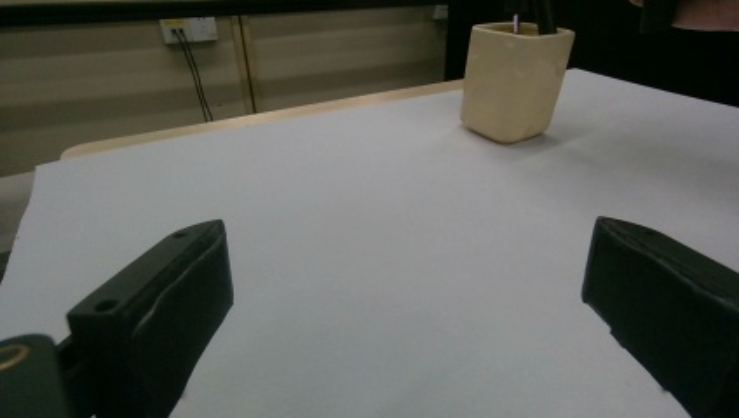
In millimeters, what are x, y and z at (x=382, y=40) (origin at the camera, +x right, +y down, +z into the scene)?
(62, -720, 1616)

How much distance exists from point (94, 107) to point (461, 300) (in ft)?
4.618

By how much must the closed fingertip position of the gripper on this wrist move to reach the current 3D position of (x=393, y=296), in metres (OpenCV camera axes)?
(0.004, 0.045, 0.108)

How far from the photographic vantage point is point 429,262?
24.5 centimetres

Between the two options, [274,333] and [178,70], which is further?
[178,70]

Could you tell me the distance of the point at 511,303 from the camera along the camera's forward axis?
0.217 metres

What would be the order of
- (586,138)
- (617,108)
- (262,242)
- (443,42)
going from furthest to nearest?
1. (443,42)
2. (617,108)
3. (586,138)
4. (262,242)

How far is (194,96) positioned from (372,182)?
1.252 meters

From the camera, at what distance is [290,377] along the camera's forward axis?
6.98 inches

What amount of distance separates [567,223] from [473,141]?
0.498 ft

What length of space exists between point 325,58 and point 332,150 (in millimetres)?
1288

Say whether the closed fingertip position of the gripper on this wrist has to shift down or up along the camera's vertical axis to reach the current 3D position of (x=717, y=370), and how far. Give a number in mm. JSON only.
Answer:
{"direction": "down", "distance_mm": 21}

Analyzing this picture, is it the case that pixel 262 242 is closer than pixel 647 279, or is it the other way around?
pixel 647 279

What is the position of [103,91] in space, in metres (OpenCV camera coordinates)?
(-0.843, -0.374, 1.193)

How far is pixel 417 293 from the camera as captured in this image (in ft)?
0.731

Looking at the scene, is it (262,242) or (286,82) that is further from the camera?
(286,82)

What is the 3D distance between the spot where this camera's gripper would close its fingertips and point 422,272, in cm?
13.1

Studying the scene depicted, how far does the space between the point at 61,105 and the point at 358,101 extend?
3.620 feet

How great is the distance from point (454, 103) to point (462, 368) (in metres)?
0.392

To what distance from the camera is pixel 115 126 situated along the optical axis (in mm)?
1260

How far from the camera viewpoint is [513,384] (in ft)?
0.578

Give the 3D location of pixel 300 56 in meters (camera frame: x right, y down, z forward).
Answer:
(-0.267, -0.601, 1.488)

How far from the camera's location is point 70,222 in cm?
27.7

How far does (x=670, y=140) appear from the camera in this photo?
41.3 cm

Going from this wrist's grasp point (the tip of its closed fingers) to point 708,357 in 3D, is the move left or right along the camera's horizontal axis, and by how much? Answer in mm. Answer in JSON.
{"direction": "right", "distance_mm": 48}

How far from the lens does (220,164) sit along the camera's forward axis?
354mm

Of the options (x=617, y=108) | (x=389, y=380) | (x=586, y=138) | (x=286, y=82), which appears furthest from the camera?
(x=286, y=82)
